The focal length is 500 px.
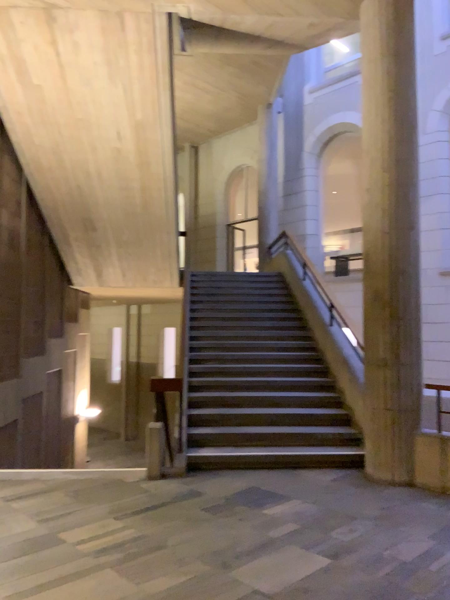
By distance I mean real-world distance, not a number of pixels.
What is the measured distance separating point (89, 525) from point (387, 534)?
2127 millimetres

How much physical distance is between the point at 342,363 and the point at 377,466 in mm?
1007

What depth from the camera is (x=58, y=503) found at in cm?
406

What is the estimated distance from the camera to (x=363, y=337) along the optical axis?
4.84m

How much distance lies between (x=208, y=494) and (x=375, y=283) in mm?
2460

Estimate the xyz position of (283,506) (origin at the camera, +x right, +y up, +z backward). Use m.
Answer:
(0.48, -1.71, -4.03)

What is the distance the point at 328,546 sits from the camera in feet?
10.8

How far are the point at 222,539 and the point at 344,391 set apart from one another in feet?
6.76

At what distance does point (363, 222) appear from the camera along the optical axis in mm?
4887

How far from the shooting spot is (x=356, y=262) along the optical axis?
195 inches

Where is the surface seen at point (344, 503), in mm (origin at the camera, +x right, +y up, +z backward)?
(980, -1713, -4074)

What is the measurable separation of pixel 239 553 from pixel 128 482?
1740 millimetres

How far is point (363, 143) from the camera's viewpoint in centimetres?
498

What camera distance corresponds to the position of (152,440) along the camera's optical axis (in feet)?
15.8

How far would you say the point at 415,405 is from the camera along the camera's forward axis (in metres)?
4.64

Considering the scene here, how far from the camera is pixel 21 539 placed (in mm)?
3406

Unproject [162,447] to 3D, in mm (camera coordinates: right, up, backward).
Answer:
(-606, -1499, -4867)
